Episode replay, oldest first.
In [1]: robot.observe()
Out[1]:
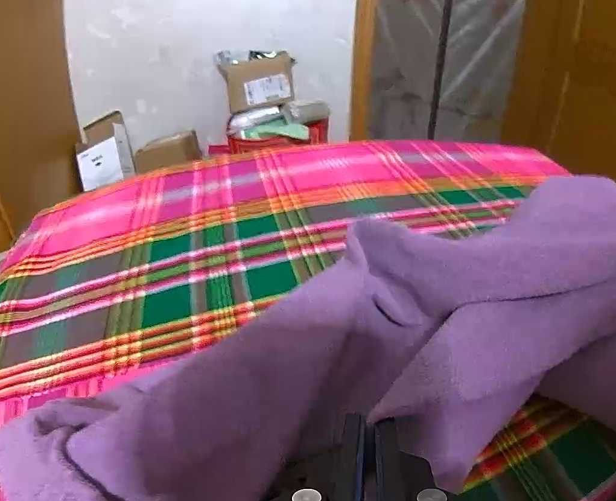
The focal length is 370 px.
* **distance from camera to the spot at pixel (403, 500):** 66 millimetres
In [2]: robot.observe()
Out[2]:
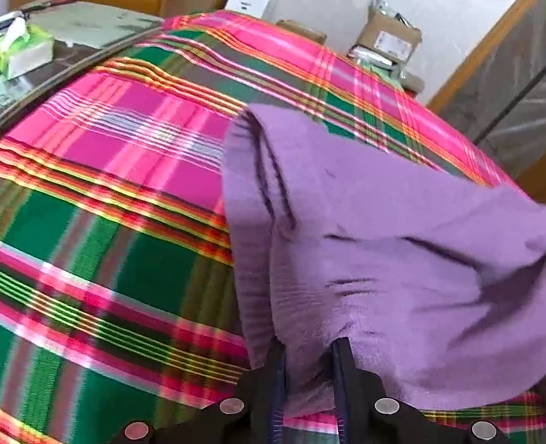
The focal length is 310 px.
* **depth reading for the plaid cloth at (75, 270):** 137 millimetres
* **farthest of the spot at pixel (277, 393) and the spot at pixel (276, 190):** the spot at pixel (276, 190)
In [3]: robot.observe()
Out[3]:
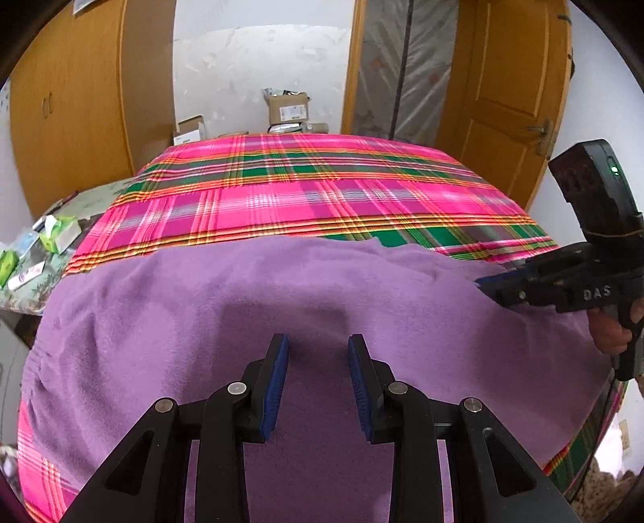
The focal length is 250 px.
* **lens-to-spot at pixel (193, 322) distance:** 128 millimetres
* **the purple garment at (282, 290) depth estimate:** 149 millimetres
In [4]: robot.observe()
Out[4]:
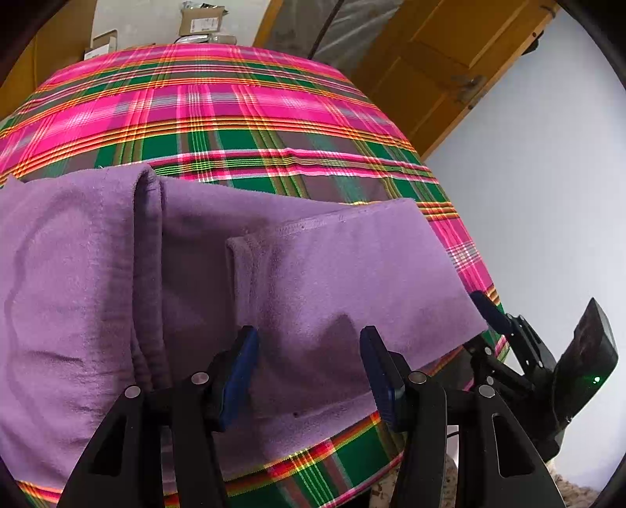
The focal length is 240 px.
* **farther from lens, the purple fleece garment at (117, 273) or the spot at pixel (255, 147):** the spot at pixel (255, 147)
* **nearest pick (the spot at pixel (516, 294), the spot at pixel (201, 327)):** the spot at pixel (201, 327)
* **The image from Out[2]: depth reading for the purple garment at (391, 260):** 178 millimetres
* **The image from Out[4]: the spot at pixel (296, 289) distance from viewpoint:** 129 millimetres
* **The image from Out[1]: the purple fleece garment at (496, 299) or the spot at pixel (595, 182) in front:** the purple fleece garment at (496, 299)
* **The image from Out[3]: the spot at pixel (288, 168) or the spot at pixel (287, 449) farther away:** the spot at pixel (288, 168)
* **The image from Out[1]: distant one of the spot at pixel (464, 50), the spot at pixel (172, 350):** the spot at pixel (464, 50)
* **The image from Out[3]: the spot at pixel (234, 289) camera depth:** 143 millimetres
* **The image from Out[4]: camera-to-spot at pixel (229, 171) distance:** 184 millimetres
